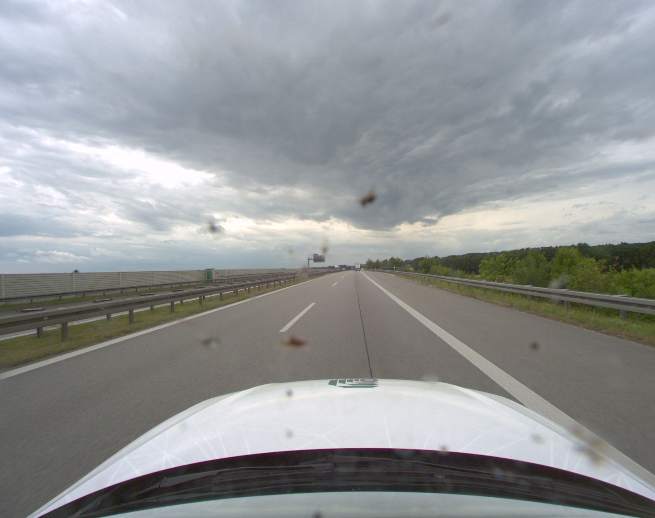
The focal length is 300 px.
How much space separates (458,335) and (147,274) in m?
37.5

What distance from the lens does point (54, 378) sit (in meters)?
4.77

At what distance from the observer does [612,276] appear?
1079 cm

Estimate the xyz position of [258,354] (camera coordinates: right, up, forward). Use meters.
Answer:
(-1.23, -1.69, 5.53)

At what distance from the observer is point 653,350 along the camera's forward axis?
477cm

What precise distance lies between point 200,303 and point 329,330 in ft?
26.1

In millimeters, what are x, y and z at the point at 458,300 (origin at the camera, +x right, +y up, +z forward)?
(5701, -1758, 12660)

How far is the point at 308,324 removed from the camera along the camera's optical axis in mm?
8117

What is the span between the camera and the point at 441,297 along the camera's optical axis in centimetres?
1415

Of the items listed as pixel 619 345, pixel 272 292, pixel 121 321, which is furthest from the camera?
pixel 272 292

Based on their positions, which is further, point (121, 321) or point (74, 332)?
point (121, 321)

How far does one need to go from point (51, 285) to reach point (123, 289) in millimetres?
5855

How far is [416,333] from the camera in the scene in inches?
262

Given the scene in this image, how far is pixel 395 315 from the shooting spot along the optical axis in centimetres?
917

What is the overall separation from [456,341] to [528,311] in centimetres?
491

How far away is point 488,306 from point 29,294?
30.2 m

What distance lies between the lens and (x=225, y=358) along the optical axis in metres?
5.33

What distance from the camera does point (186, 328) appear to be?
839cm

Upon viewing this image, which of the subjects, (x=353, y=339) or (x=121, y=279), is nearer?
(x=353, y=339)

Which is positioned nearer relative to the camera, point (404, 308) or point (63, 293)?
point (404, 308)

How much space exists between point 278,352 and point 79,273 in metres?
29.7

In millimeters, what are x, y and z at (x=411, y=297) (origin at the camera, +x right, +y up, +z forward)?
(4217, -1855, 14683)

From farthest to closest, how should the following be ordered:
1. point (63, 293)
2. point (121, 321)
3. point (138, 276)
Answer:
point (138, 276), point (63, 293), point (121, 321)
